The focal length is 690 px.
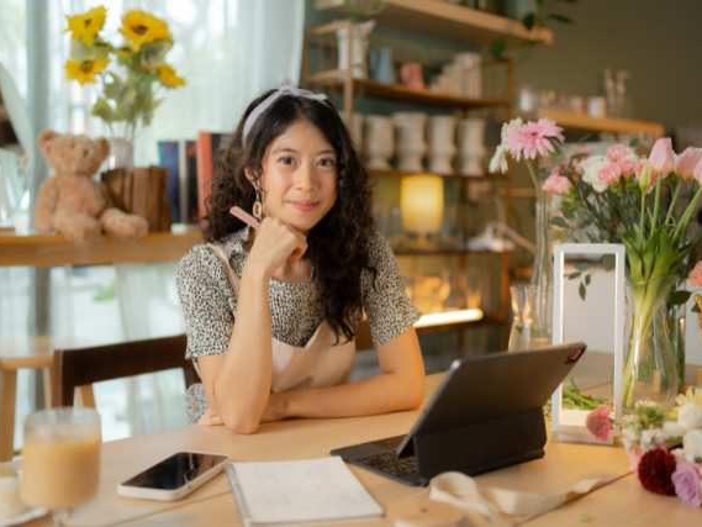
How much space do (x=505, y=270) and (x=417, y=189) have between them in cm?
67

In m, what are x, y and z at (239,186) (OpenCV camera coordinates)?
(-0.23, -0.16, 1.42)

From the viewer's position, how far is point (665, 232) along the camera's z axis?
3.51 ft

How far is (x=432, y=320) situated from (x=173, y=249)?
128 centimetres

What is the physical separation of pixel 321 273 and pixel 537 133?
51cm

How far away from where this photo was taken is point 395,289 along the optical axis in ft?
4.80

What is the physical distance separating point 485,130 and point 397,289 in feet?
7.50

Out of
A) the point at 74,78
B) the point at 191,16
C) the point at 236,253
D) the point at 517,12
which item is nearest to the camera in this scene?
the point at 236,253

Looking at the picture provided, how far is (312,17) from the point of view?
121 inches

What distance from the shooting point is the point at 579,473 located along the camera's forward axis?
3.02 ft

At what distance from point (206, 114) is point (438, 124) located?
111cm

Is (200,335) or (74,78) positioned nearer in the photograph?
(200,335)

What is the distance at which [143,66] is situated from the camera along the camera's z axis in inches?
82.4

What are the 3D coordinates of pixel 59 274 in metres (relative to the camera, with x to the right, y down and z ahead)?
(-1.02, 0.04, 2.43)

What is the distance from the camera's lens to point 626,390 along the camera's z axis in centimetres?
106

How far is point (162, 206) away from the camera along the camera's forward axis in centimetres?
218

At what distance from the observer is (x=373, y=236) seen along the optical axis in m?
1.51

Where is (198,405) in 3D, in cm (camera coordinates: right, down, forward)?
(-32, 29, 143)

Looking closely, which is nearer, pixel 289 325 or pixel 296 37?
pixel 289 325

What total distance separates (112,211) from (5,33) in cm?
73

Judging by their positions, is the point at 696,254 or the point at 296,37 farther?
the point at 296,37

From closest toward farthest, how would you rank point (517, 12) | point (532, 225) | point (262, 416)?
point (262, 416) < point (517, 12) < point (532, 225)

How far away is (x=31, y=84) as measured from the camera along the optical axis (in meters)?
2.29
